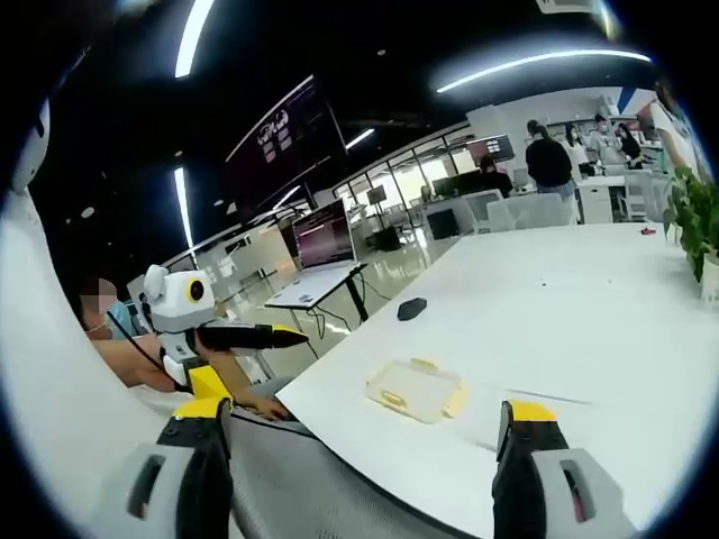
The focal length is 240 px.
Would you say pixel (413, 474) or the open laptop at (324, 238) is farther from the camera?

the open laptop at (324, 238)

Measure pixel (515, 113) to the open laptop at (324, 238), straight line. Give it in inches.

approximately 211.1 inches

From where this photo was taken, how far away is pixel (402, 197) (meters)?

approximately 5.303 meters

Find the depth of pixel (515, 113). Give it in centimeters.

approximately 317.1 centimeters

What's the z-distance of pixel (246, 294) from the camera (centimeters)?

approximately 469.2 centimeters

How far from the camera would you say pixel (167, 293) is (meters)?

approximately 0.199 meters

